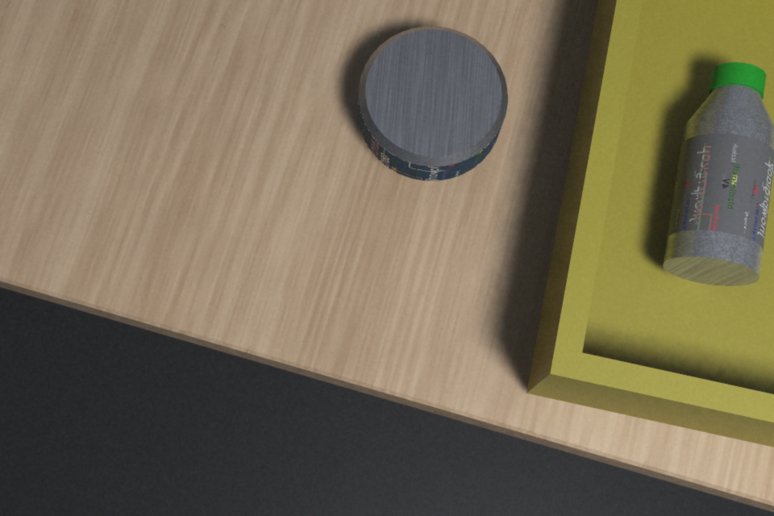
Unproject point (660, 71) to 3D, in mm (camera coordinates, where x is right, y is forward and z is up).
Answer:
(165, 654, 112)

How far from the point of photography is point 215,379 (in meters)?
1.319

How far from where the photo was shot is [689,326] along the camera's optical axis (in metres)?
0.615

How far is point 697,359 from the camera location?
611mm

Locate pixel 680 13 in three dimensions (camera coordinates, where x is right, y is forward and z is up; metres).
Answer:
(0.179, 0.664, 0.149)

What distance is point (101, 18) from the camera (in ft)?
2.148

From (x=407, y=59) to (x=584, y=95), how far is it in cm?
10.6

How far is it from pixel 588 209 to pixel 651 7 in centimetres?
17.8

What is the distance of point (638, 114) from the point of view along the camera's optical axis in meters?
0.647

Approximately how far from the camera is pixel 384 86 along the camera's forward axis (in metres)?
0.612

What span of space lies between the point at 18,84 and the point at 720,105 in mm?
405

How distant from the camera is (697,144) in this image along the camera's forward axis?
1.969 ft

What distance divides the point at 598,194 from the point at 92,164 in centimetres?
29.0

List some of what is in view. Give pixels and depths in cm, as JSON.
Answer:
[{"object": "can", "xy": [431, 103], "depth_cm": 61.0}]

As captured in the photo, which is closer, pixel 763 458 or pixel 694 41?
pixel 763 458

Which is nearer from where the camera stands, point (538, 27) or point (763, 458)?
point (763, 458)

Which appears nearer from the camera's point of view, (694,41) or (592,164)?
(592,164)

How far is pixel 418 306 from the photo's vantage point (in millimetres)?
617
